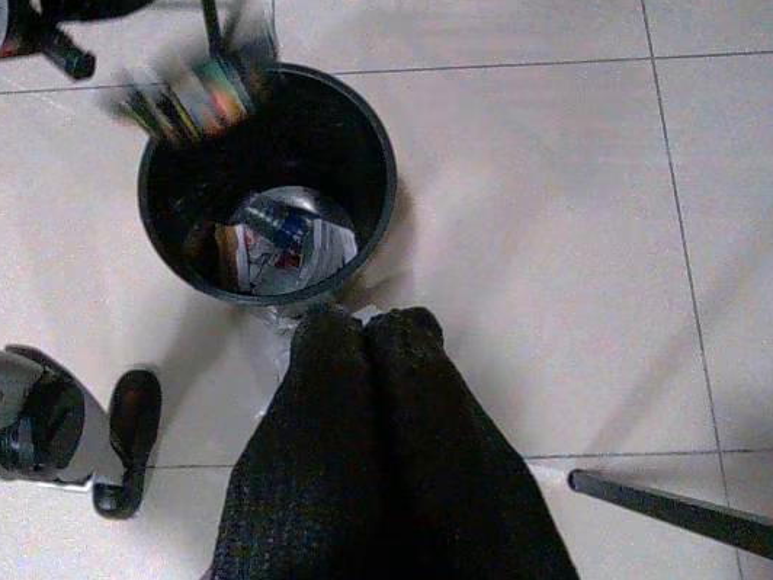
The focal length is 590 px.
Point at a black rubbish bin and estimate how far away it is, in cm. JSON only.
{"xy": [317, 137], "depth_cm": 70.4}
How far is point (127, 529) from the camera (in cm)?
71.1
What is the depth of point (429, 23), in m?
0.845
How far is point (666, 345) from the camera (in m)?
0.747
